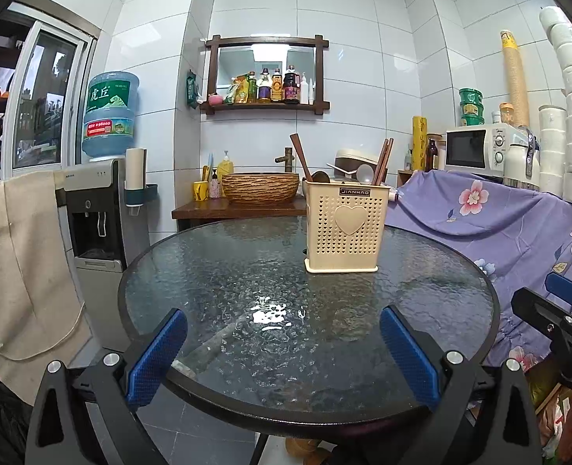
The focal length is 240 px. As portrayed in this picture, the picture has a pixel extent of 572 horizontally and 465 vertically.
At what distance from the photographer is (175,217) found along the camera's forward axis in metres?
1.01

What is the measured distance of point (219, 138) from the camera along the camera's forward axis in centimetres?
136.4

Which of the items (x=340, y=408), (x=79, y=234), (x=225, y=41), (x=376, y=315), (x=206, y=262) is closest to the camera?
(x=340, y=408)

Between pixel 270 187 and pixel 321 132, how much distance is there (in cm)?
62.0

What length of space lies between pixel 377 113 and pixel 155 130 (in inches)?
52.08

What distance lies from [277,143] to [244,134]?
0.708 feet

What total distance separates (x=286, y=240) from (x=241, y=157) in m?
0.97

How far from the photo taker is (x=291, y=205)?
1102 mm

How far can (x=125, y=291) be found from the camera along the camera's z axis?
0.32m

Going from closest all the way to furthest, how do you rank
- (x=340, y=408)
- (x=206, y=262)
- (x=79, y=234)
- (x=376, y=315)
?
(x=340, y=408), (x=376, y=315), (x=206, y=262), (x=79, y=234)

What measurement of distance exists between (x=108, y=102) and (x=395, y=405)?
1.21 m

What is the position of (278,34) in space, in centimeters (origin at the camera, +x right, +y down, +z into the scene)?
(-4.7, -131.5, 118.8)

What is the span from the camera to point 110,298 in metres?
0.85

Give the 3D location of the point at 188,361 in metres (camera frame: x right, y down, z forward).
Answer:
(-0.101, 0.132, 0.208)

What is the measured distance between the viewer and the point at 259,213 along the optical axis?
1022 millimetres

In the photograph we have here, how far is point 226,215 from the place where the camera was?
1.02 meters

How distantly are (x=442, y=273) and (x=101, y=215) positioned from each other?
115.8 centimetres

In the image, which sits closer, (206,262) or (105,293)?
(206,262)

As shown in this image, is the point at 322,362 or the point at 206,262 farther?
the point at 206,262

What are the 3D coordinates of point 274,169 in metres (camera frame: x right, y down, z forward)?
(-0.068, -0.384, 1.436)

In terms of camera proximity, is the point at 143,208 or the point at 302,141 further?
the point at 302,141

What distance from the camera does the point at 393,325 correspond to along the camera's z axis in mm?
95

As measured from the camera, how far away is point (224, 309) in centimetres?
30.8
